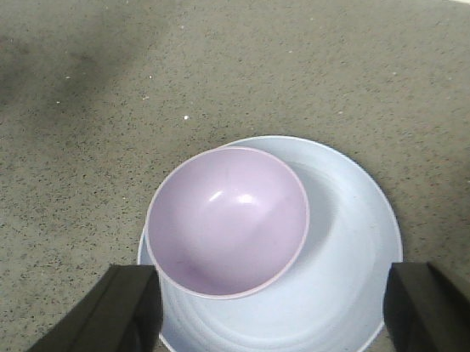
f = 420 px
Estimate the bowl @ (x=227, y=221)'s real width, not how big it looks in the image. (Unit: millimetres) The real-world width of the bowl @ (x=227, y=221) is close to 131 mm.
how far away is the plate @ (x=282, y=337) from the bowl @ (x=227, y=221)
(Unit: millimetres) Between the bowl @ (x=227, y=221) and the plate @ (x=282, y=337), the distance is 112 mm.
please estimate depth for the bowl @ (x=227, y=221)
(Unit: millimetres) In camera coordinates, the bowl @ (x=227, y=221) has a depth of 387 mm.
